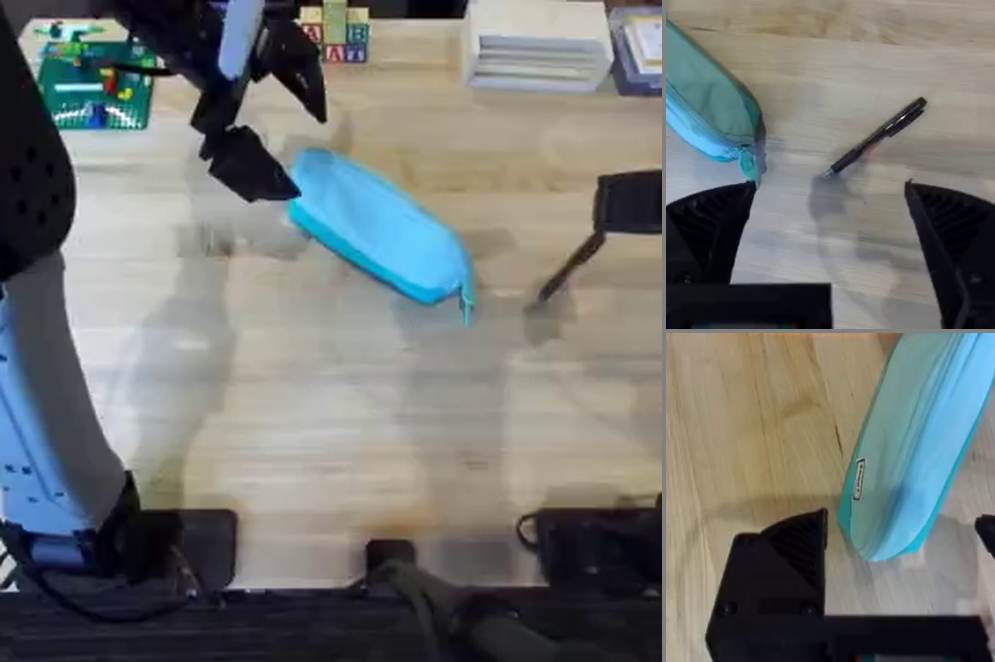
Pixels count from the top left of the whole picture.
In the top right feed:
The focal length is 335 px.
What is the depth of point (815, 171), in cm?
38.7
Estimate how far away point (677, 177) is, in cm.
40.9
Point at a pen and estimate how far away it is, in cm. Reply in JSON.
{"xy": [878, 137], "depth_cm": 37.2}
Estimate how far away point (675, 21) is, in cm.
41.2
